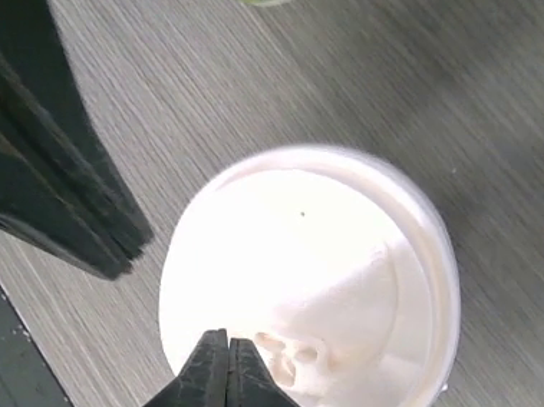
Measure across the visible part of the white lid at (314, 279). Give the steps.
True span: about 8.1 cm
Edge pixels: (176, 227), (457, 334)
Apparent span = sqrt((457 - 176)^2 + (334 - 227)^2) = 301 px
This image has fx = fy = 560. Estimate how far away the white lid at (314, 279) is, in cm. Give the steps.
Distance = focal length * true span / apparent span = 560 * 8.1 / 301 = 15.1 cm
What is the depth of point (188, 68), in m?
0.29
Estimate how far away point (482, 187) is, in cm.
23.6
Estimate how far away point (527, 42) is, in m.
0.22
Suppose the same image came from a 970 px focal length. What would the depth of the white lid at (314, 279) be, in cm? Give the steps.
Distance = focal length * true span / apparent span = 970 * 8.1 / 301 = 26.1 cm
